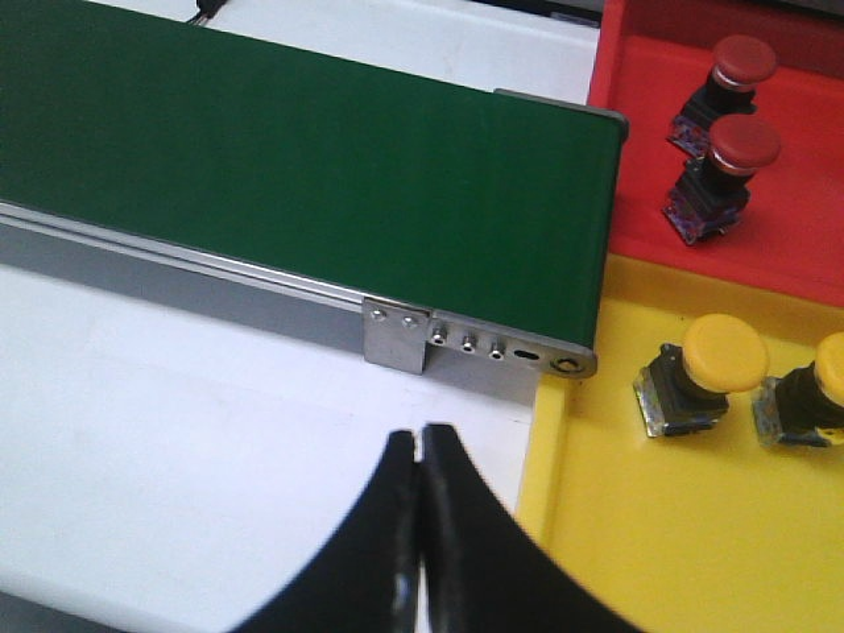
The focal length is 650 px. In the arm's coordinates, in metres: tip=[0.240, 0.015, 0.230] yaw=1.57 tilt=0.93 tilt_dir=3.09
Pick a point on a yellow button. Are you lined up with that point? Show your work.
Yellow button: at (725, 355)
Where the gripper would land, going straight down: (406, 625)
Gap right in the image ≈ 0.139 m
Gap up in the image ≈ 0.097 m
Image right, in the arm's axes = (cos(yaw), sin(yaw)) = (cos(1.57), sin(1.57)) = (0.001, 1.000)
Image up, in the arm's axes = (-sin(yaw), cos(yaw)) = (-1.000, 0.001)
Move = gap right × image right + gap up × image up = 0.139 × (0.001, 1.000) + 0.097 × (-1.000, 0.001) = (-0.097, 0.139) m
Goal = tip + move = (0.240, 0.015) + (-0.097, 0.139) = (0.143, 0.154) m
Length of the move = √((-0.097)² + 0.139²) = 0.169 m
Lined up (within 0.02 m)? 0.169 ≥ 0.02, so no
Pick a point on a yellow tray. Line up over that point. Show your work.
Yellow tray: at (710, 530)
Where the gripper would land, going straight down: (406, 625)
Gap right in the image ≈ 0.149 m
Gap up in the image ≈ 0.040 m
Image right, in the arm's axes = (cos(yaw), sin(yaw)) = (cos(1.57), sin(1.57)) = (0.001, 1.000)
Image up, in the arm's axes = (-sin(yaw), cos(yaw)) = (-1.000, 0.001)
Move = gap right × image right + gap up × image up = 0.149 × (0.001, 1.000) + 0.040 × (-1.000, 0.001) = (-0.040, 0.149) m
Goal = tip + move = (0.240, 0.015) + (-0.040, 0.149) = (0.200, 0.164) m
Length of the move = √((-0.040)² + 0.149²) = 0.154 m
Lined up before the move (within 0.02 m)? 0.154 ≥ 0.02, so no
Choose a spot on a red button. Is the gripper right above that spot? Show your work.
Red button: at (745, 60)
Where the gripper would land, going straight down: (406, 625)
Gap right in the image ≈ 0.198 m
Gap up in the image ≈ 0.287 m
Image right, in the arm's axes = (cos(yaw), sin(yaw)) = (cos(1.57), sin(1.57)) = (0.001, 1.000)
Image up, in the arm's axes = (-sin(yaw), cos(yaw)) = (-1.000, 0.001)
Move = gap right × image right + gap up × image up = 0.198 × (0.001, 1.000) + 0.287 × (-1.000, 0.001) = (-0.287, 0.198) m
Goal = tip + move = (0.240, 0.015) + (-0.287, 0.198) = (-0.047, 0.213) m
Length of the move = √((-0.287)² + 0.198²) = 0.349 m
Lined up (within 0.02 m)? 0.349 ≥ 0.02, so no
